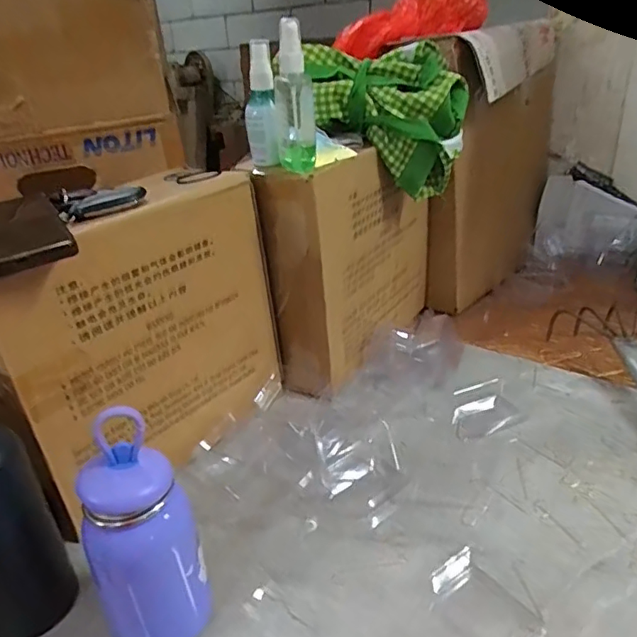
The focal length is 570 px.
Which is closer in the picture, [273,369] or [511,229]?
[273,369]

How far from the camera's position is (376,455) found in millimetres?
574

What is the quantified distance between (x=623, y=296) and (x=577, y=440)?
391 mm

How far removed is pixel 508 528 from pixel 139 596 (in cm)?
30.9

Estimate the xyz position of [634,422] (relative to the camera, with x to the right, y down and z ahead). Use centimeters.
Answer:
(34.1, 11.2, 61.2)

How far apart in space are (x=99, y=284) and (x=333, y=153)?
28.0cm

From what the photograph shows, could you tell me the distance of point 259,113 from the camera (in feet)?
1.91

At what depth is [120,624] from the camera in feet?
1.31

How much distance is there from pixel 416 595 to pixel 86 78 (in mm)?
663

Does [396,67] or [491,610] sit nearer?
[491,610]

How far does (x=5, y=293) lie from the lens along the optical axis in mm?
416

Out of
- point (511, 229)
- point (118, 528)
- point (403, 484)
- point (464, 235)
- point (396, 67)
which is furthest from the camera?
point (511, 229)

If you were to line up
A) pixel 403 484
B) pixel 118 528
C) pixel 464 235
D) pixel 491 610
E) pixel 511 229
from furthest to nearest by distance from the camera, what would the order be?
pixel 511 229, pixel 464 235, pixel 403 484, pixel 491 610, pixel 118 528

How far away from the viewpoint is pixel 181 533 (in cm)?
39.3

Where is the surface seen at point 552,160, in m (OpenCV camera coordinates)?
(0.427, -0.287, 1.031)

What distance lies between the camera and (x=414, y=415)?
653 mm

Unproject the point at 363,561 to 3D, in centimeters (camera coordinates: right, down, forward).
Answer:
(3.8, 20.7, 48.2)

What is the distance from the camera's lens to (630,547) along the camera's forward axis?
47.1 cm

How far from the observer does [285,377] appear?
699 millimetres

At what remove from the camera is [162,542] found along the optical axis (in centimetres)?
38.7

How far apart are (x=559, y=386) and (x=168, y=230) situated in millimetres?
484

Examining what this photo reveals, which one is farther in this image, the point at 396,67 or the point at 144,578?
the point at 396,67

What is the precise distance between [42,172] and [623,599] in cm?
72.9
